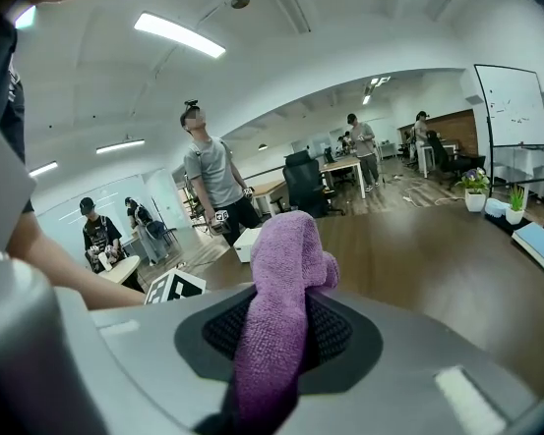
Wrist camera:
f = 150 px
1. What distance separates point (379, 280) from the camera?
0.278 m
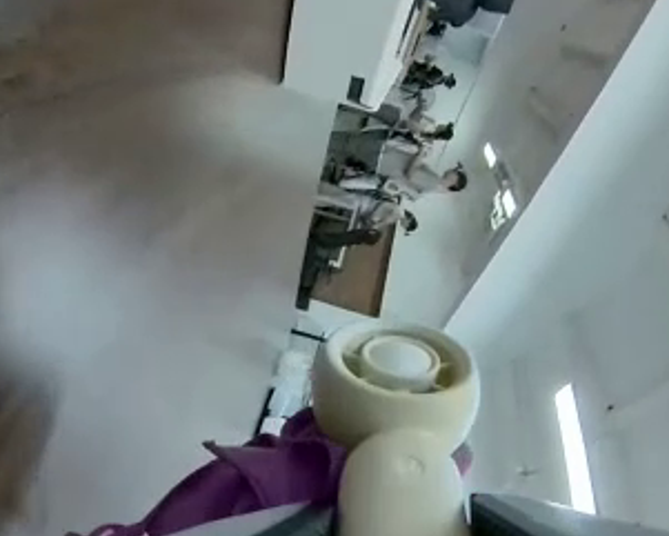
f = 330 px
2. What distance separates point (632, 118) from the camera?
2.003 m
